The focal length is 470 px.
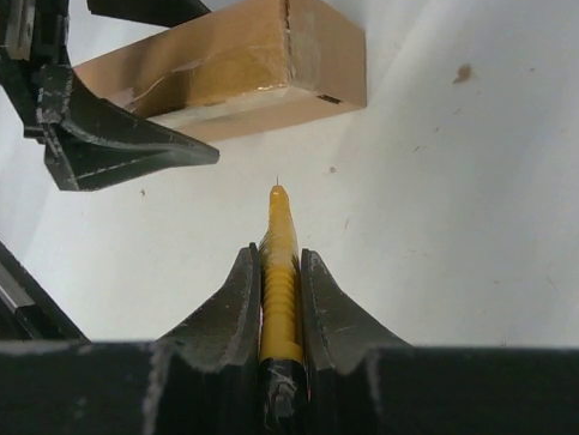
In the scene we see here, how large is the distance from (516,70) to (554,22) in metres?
0.030

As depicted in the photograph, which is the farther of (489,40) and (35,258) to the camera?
(35,258)

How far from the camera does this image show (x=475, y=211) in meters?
0.263

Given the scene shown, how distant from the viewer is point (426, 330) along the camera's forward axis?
10.89 inches

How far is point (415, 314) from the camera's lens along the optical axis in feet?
0.920

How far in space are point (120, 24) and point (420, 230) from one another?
0.331 m

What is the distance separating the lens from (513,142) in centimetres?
25.3

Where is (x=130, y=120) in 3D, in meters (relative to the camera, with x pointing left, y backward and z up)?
(0.076, -0.221, 0.046)

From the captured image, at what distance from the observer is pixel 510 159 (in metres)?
0.254

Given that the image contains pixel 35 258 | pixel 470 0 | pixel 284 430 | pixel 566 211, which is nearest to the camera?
pixel 284 430

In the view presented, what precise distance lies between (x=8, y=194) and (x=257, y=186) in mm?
340

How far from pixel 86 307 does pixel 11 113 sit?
249 millimetres

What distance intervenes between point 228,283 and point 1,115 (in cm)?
54.3

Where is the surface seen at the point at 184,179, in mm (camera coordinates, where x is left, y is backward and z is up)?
(86, -380, 31)

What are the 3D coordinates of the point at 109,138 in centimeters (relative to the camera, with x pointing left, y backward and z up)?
(8.1, -21.0, 3.6)

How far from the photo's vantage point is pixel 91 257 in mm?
439

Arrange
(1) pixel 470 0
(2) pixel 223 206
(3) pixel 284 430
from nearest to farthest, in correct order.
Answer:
(3) pixel 284 430 → (1) pixel 470 0 → (2) pixel 223 206

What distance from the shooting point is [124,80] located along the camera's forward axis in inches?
10.98

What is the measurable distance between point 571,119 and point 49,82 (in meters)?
0.247

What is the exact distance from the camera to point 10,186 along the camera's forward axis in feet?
1.697

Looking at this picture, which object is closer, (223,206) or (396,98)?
(396,98)

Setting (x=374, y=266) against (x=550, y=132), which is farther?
(x=374, y=266)

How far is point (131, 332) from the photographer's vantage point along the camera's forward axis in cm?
40.9
